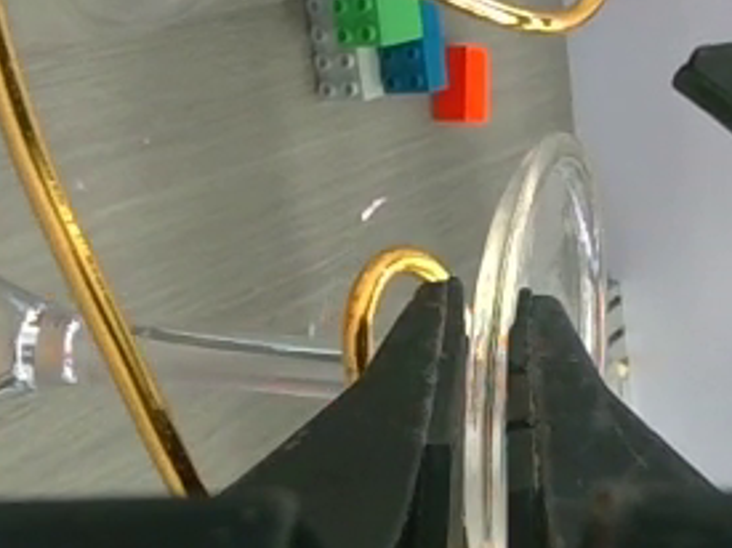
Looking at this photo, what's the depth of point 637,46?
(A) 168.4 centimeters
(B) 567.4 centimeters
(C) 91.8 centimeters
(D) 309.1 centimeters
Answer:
(C)
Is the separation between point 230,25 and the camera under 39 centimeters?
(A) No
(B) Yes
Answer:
(A)
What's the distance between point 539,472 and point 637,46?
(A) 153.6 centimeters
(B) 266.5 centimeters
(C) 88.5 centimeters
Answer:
(C)
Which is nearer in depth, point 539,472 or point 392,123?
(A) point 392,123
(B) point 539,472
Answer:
(B)
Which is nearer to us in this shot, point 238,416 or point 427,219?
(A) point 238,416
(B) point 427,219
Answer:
(A)
